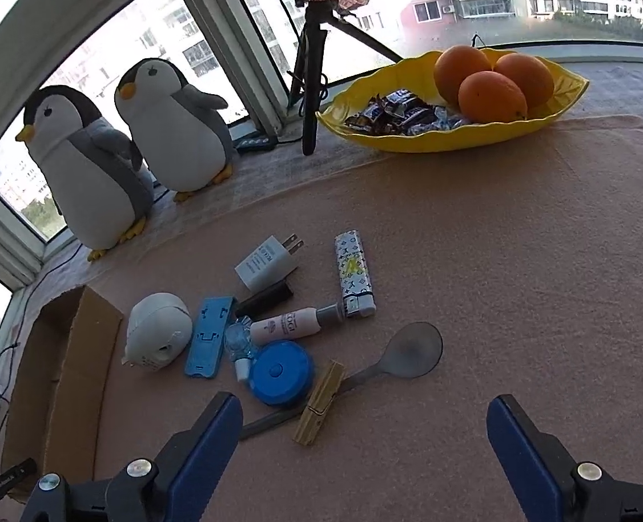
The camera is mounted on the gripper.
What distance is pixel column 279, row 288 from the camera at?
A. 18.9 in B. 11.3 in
B. 11.3 in
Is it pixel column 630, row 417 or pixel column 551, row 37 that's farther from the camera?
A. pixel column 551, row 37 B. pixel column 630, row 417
A. pixel column 551, row 37
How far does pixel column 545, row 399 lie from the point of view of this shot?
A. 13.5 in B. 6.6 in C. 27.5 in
B. 6.6 in
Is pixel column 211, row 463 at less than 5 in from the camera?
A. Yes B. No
A. Yes
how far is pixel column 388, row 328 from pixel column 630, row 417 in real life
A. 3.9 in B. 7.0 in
B. 7.0 in
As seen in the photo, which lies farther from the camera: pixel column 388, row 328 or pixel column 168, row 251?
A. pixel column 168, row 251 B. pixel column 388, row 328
A. pixel column 168, row 251
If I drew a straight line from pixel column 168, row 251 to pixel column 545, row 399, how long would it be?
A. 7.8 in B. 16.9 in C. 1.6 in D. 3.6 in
B. 16.9 in
